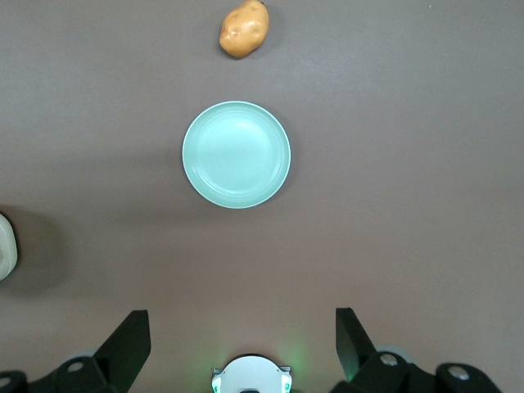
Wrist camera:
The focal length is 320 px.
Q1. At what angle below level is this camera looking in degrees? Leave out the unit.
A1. 74

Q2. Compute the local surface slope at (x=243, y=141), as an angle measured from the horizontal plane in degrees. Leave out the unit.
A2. 0

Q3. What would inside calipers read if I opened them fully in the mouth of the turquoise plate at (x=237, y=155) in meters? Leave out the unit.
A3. 0.183

